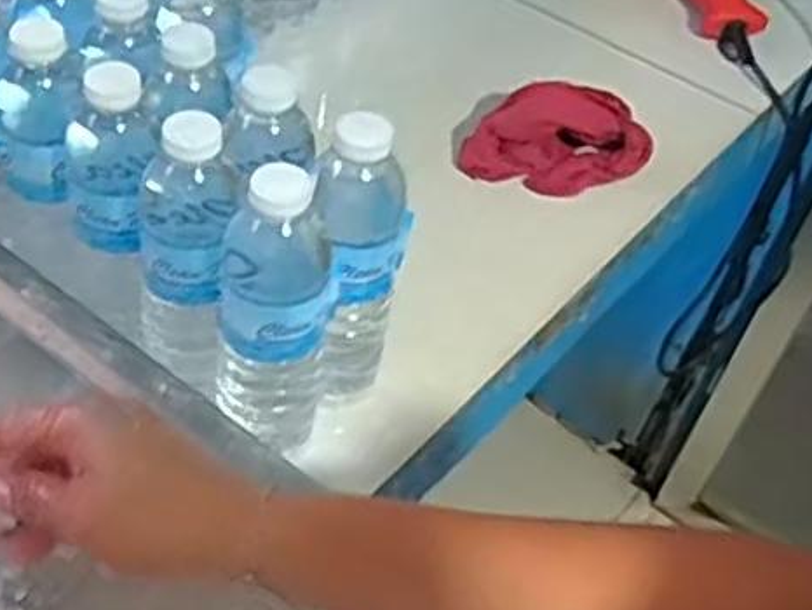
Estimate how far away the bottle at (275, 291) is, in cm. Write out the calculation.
Endpoints: (286, 162), (269, 448)
Real size ≈ 16.1 cm
Size in pixels = √((286 − 269)² + (448 − 162)²) = 287 px
Focal length ≈ 1100 px
Distance = focal length × real size / size in pixels = 1100 × 16.1 / 287 = 61.7 cm
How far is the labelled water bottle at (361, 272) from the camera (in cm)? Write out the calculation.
Endpoints: (359, 109), (368, 389)
Real size ≈ 16.4 cm
Size in pixels = √((368 − 359)² + (389 − 109)²) = 280 px
Distance = focal length × real size / size in pixels = 1100 × 16.4 / 280 = 64.4 cm
